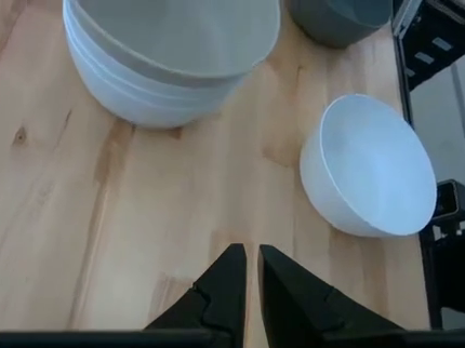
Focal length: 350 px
Ignore everything else; how wide is the white bowl near 364,163? Report lengths in centimeters. Just the number. 15.0
If I'm looking through this camera, how far away is the white bowl near 364,163? Report lengths in centimeters. Just the number. 42.8
